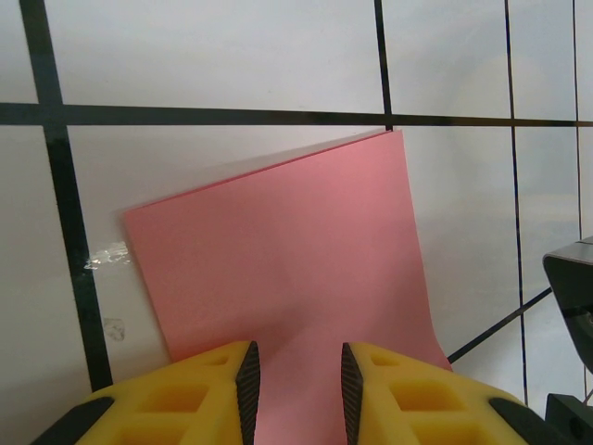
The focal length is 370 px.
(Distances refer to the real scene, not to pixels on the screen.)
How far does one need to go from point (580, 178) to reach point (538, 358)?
13.0 centimetres

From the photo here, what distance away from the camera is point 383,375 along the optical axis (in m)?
0.072

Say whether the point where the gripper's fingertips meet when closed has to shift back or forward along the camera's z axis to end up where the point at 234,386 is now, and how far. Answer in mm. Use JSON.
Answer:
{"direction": "back", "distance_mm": 25}

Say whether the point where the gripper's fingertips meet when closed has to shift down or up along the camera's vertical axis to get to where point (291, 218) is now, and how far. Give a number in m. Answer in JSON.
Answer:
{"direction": "up", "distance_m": 0.036}

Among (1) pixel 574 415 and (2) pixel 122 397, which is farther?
(1) pixel 574 415

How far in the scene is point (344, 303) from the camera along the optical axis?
117 mm

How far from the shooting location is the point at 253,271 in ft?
0.318

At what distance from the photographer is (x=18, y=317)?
0.067 m

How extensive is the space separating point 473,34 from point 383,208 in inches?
3.90

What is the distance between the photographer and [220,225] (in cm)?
9.1

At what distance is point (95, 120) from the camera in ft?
0.243

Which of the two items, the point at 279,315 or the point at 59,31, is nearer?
the point at 59,31

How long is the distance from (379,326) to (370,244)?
2.9 centimetres

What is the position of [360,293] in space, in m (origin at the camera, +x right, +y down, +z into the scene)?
(0.022, 0.023, 0.121)

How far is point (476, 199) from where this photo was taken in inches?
6.55

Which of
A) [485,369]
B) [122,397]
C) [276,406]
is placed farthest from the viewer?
[485,369]

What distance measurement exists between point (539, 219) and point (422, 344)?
4.94 inches

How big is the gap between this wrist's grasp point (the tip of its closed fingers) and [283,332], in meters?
0.011

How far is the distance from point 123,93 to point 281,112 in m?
0.041

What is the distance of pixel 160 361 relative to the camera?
0.271 ft

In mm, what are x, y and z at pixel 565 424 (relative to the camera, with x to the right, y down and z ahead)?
(96, 70, 128)

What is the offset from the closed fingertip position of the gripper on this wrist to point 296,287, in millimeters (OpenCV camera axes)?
(-1, -16, 12)

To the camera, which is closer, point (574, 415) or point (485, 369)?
point (574, 415)

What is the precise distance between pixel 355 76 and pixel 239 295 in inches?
3.07

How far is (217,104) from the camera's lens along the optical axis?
90mm

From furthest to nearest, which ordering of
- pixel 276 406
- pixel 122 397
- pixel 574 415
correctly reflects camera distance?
1. pixel 574 415
2. pixel 276 406
3. pixel 122 397

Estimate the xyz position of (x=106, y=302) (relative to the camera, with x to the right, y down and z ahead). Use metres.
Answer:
(-0.039, 0.016, 0.076)
